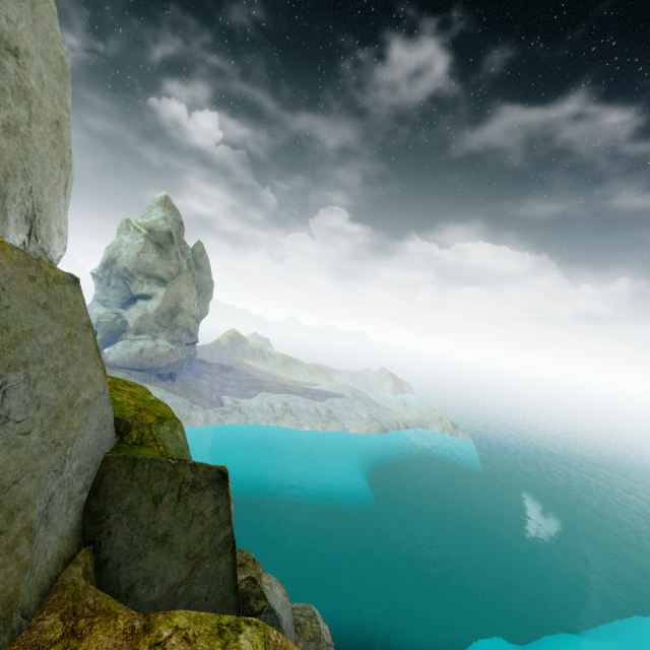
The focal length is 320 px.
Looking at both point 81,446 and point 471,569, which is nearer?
point 81,446

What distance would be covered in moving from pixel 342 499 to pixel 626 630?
80.0 ft

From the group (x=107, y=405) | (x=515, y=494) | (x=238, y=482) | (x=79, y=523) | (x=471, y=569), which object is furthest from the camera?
(x=515, y=494)

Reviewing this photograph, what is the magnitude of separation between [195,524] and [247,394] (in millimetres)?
44849

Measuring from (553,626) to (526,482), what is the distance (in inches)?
1684

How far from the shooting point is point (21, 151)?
938 cm

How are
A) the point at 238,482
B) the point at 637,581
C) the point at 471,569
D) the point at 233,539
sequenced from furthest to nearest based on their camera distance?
the point at 637,581 → the point at 471,569 → the point at 238,482 → the point at 233,539

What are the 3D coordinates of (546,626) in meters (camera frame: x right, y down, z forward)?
(22.08, 29.97, 32.34)

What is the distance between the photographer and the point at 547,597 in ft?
119

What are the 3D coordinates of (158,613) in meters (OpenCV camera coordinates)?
(-3.04, 5.29, 5.95)

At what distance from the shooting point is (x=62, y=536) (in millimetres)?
6656

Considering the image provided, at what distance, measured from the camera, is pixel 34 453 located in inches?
242

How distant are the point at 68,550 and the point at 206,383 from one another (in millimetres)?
46151

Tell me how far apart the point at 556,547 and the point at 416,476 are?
20.0m

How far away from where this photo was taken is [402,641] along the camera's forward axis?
2859 centimetres

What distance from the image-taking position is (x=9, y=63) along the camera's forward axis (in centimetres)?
874

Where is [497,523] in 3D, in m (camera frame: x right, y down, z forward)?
(25.64, 29.57, 48.41)

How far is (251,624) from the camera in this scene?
21.3 ft

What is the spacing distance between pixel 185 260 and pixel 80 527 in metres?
56.3

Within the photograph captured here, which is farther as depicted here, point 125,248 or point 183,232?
point 183,232

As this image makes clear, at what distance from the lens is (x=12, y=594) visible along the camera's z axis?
5.28 m

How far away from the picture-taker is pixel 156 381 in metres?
44.1

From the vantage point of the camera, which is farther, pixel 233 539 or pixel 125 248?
pixel 125 248
